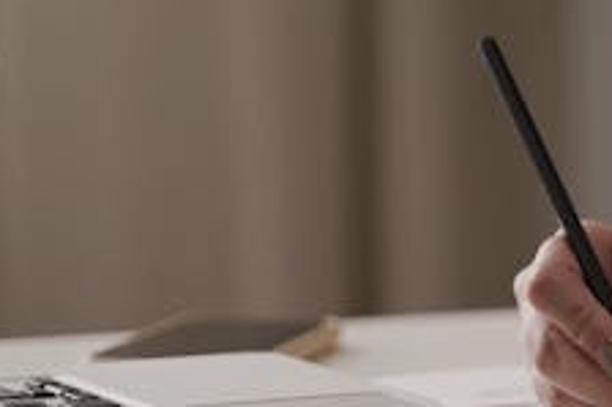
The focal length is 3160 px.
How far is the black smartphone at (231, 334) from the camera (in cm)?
162.6
